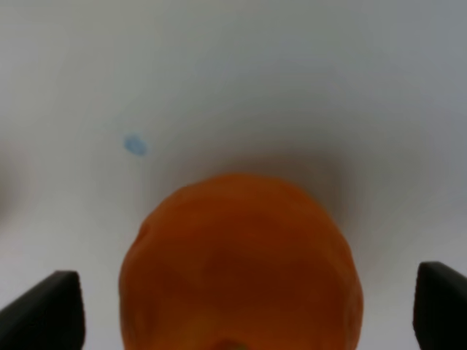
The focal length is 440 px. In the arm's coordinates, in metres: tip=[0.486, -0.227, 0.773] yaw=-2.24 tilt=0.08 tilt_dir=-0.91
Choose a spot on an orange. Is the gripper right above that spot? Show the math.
Orange: pixel (238, 264)
Going straight down, the gripper lands at: (249, 291)
Gap right in the image ≈ -0.004 m
Gap up in the image ≈ 0.013 m
Image right, in the arm's axes = (cos(yaw), sin(yaw)) = (cos(-2.24), sin(-2.24)) = (-0.620, -0.784)
Image up, in the arm's axes = (-sin(yaw), cos(yaw)) = (0.784, -0.620)
Move = gap right × image right + gap up × image up = -0.004 × (-0.620, -0.784) + 0.013 × (0.784, -0.620) = (0.013, -0.005) m
New position = tip + move = (0.486, -0.227) + (0.013, -0.005) = (0.499, -0.232) m
Length of the move = √(0.013² + (-0.005)²) = 0.014 m
Lined up (within 0.02 m)? 0.014 < 0.02, so yes
